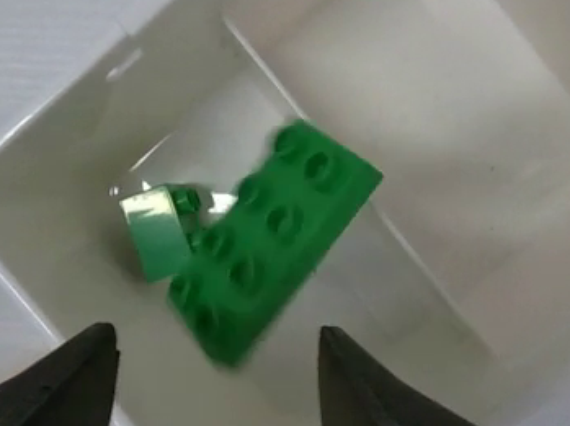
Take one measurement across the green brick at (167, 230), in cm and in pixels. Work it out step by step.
True size ~ 2.4 cm
Endpoints: (134, 241), (198, 220)
Size in pixels = sqrt((198 - 134)**2 + (241 - 220)**2) = 67 px
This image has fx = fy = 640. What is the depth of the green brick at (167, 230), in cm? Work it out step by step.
Depth = focal length * true size / size in pixels = 640 * 2.4 / 67 = 22.9 cm
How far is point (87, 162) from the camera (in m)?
0.217
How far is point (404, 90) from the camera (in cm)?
24.0
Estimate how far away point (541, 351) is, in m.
0.170
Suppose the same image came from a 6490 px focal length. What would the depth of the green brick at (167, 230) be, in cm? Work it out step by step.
Depth = focal length * true size / size in pixels = 6490 * 2.4 / 67 = 232.5 cm
